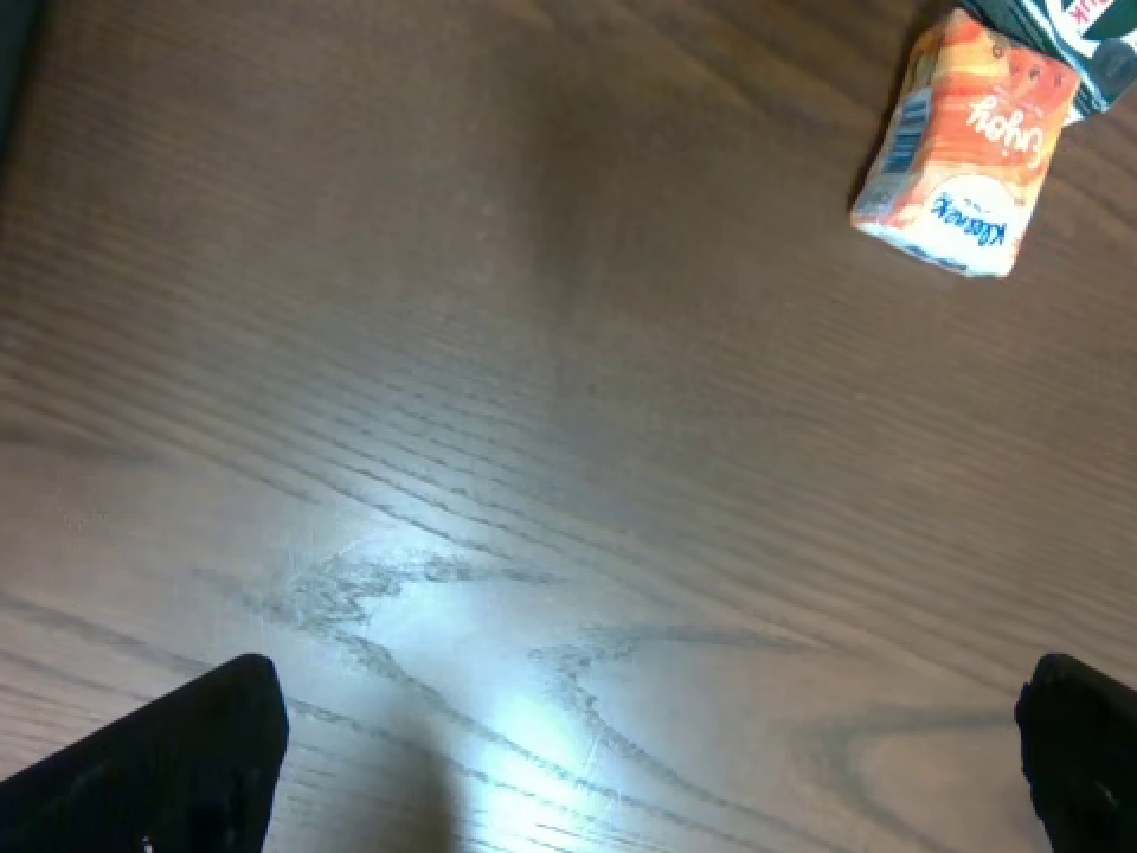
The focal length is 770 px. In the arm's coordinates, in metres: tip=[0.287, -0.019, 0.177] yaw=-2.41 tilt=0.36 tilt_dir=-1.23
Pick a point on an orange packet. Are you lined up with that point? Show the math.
Orange packet: at (948, 200)
Spot straight below the gripper: (566, 460)
Gap right in the picture ≈ 0.123 m
Gap up in the picture ≈ 0.090 m
Picture right, in the arm's axes = (cos(yaw), sin(yaw)) = (cos(-2.41), sin(-2.41)) = (-0.744, -0.668)
Picture up, in the arm's axes = (-sin(yaw), cos(yaw)) = (0.668, -0.744)
Move = gap right · picture right + gap up · picture up = 0.123 · (-0.744, -0.668) + 0.090 · (0.668, -0.744) = (-0.031, -0.149) m
New position = tip + move = (0.287, -0.019) + (-0.031, -0.149) = (0.256, -0.168) m
Distance to move = √((-0.031)² + (-0.149)²) = 0.152 m
Lined up (within 0.02 m)? 0.152 ≥ 0.02, so no
